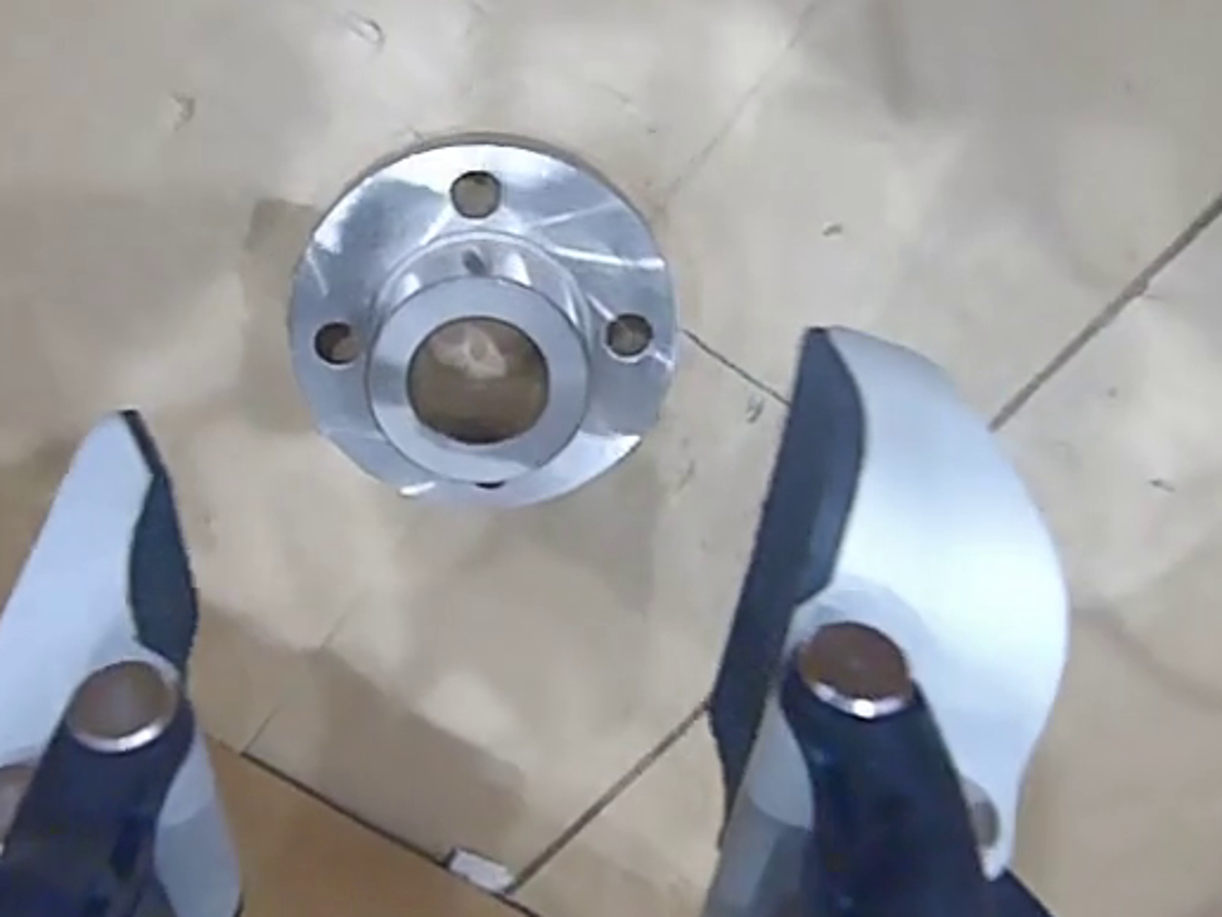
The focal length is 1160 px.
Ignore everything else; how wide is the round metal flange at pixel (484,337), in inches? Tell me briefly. 2.2 inches
